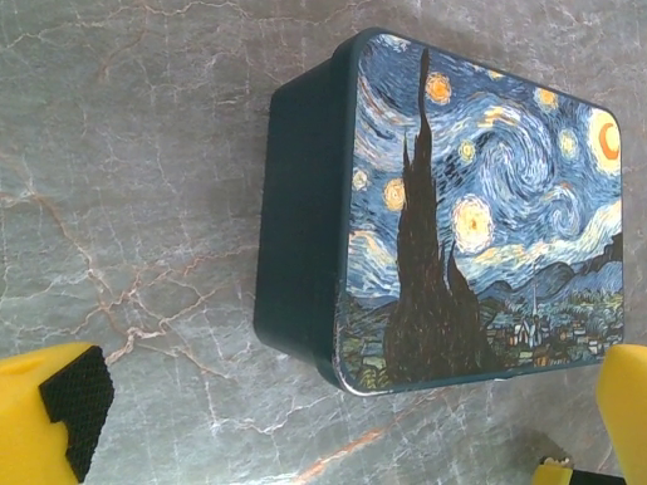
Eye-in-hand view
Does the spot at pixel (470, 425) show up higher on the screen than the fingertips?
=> no
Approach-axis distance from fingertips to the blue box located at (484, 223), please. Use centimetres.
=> 10.4 centimeters
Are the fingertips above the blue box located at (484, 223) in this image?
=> no
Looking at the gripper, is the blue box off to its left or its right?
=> right
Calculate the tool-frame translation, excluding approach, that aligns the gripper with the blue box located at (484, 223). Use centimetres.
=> right by 5.3 centimeters and down by 2.8 centimeters
